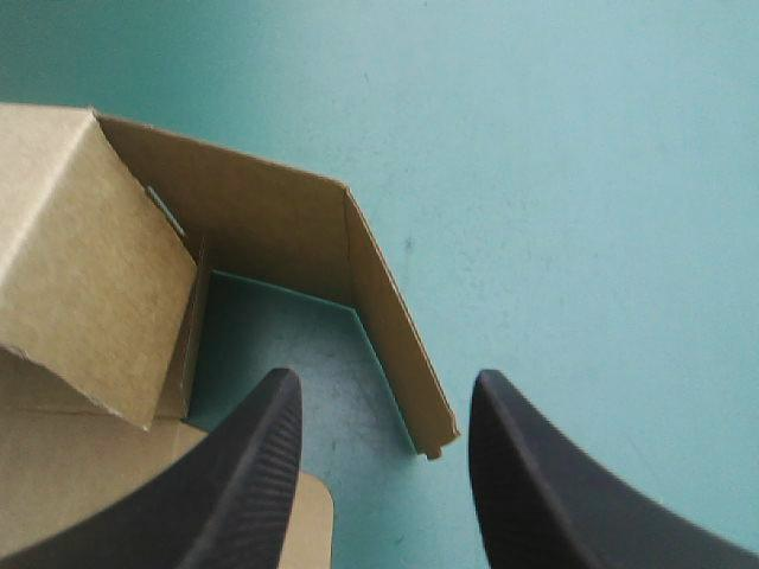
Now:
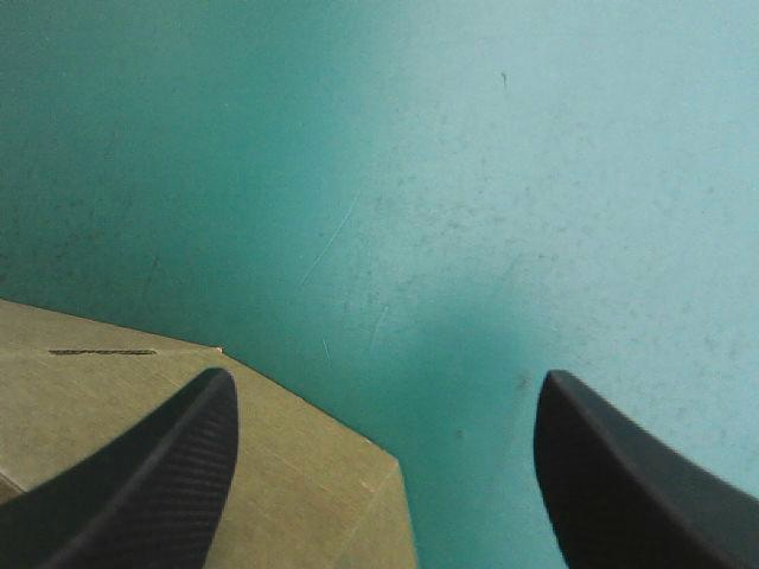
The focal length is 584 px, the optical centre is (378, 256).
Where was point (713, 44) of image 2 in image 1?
[477, 54]
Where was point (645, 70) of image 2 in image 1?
[444, 69]
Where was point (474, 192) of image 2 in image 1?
[360, 139]
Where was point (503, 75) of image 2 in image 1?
[365, 76]
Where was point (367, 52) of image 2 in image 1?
[279, 69]
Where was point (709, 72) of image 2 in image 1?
[478, 68]
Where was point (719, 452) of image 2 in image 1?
[530, 261]
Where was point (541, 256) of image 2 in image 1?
[406, 170]
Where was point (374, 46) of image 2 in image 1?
[283, 66]
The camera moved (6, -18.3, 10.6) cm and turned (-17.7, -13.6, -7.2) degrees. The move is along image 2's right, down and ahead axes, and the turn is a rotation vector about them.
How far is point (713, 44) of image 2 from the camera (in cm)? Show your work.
In image 1: (477, 54)
Lens distortion: small
Corrected for the turn = (477, 54) rotated by (17.7, 13.6, 7.2) degrees = (710, -182)
Shift in y = -182 - 44 = -226 px
Pixels from centre = -182 - 256 = -438 px
Depth = (focal length * move down - pixels from centre * move ahead) / shift = (584 * (-18.3) - (-438) * 10.6) / (-226) = (-10687.2 - (-4642.8)) / (-226) = -6044.4 / (-226) = 26.7 cm
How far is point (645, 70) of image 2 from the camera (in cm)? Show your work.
In image 1: (444, 69)
Lens distortion: small
Corrected for the turn = (444, 69) rotated by (17.7, 13.6, 7.2) degrees = (660, -160)
Shift in y = -160 - 70 = -230 px
Pixels from centre = -160 - 256 = -416 px
Depth = (focal length * move down - pixels from centre * move ahead) / shift = (584 * (-18.3) - (-416) * 10.6) / (-230) = (-10687.2 - (-4409.6)) / (-230) = -6277.6 / (-230) = 27.3 cm
